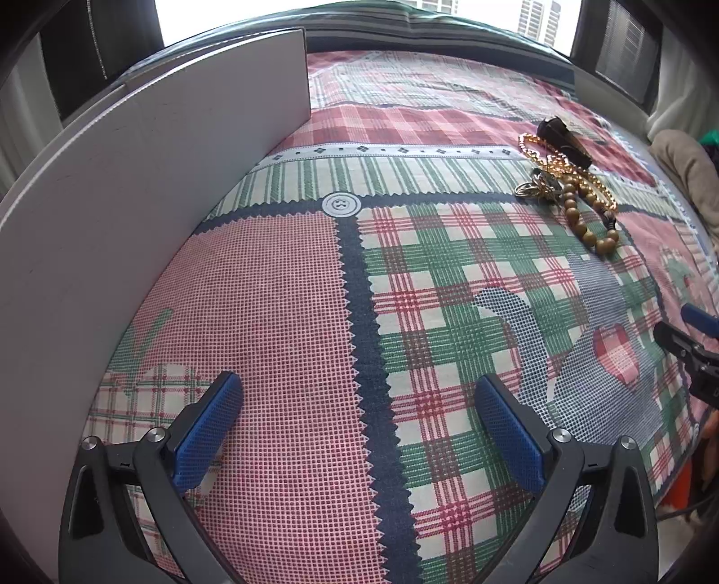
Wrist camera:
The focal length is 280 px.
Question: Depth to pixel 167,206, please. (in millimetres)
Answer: 125 millimetres

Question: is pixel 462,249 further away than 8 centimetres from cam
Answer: yes

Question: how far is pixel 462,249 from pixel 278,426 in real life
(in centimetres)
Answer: 12.7 centimetres

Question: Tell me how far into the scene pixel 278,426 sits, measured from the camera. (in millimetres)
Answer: 98 millimetres

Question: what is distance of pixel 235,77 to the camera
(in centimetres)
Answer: 12.4 centimetres

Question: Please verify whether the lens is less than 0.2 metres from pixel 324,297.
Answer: yes

